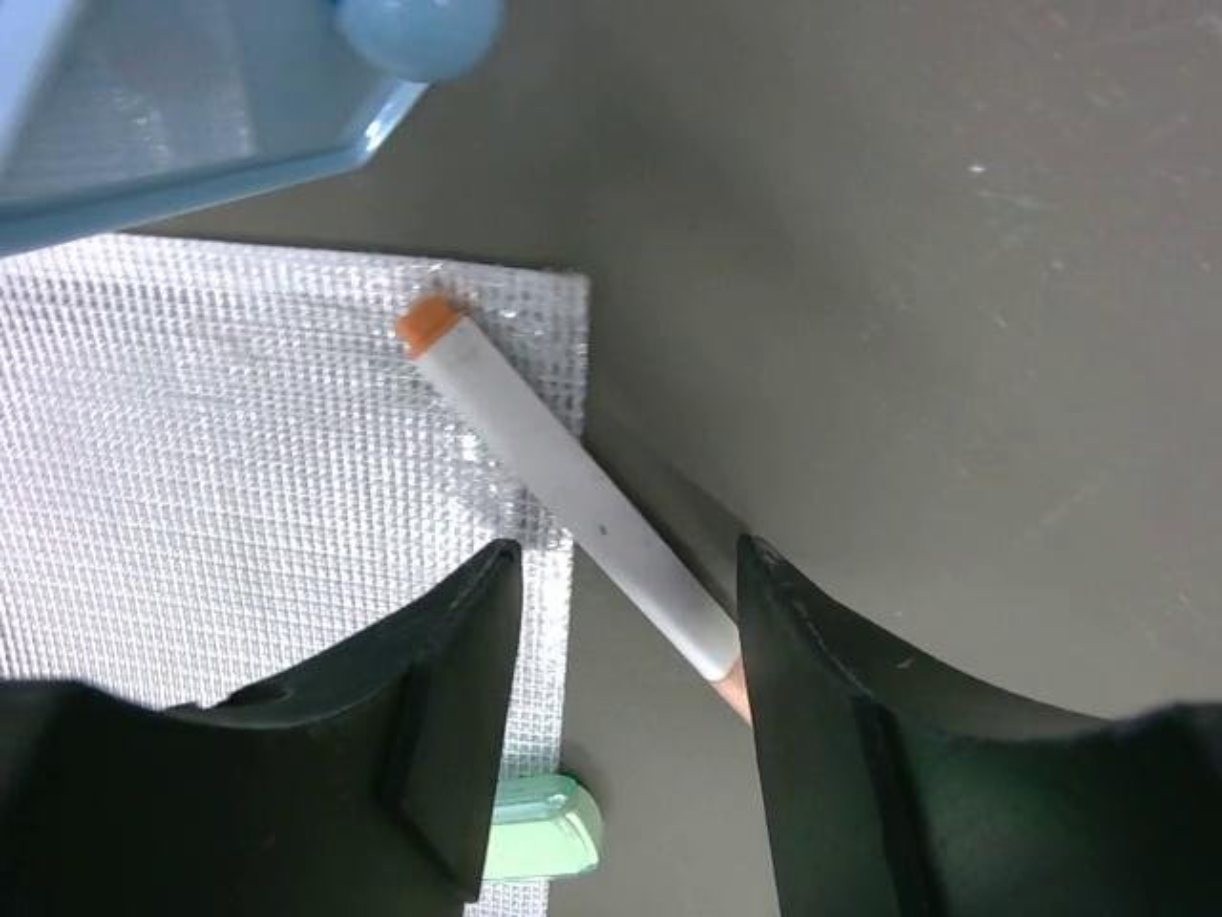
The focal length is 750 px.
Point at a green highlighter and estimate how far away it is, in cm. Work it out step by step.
Location: (545, 835)
Edges: (543, 776), (543, 877)
Apparent span = 877 - 776 = 101 px
Real span ≈ 2.5 cm
Depth = focal length · real span / apparent span = 750 · 2.5 / 101 = 18.6 cm
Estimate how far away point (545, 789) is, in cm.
17.7
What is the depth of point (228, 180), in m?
0.10
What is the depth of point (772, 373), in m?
0.14
